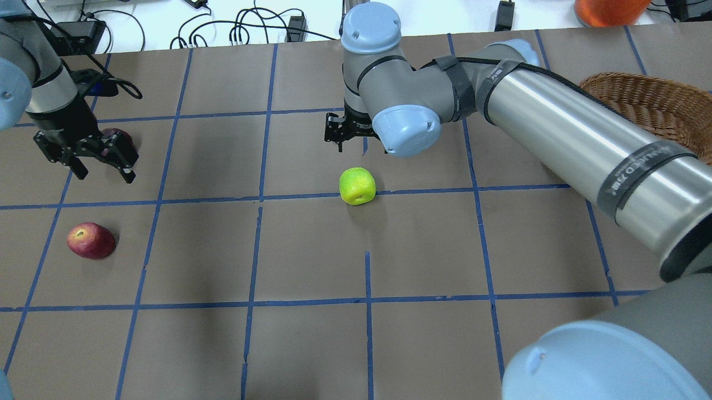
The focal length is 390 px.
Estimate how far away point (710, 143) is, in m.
0.859
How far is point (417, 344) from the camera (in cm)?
74.6
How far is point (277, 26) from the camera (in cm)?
121.2
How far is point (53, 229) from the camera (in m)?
0.896
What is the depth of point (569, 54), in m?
1.016
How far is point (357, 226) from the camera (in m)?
0.851
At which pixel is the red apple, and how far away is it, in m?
(88, 240), 0.802 m
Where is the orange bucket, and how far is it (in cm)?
(603, 13), 108.8 cm
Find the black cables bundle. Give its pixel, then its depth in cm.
(238, 28), 118.9 cm
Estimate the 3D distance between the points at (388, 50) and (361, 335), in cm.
53.0
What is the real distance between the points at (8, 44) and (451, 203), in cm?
76.3
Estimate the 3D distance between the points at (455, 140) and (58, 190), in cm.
96.5
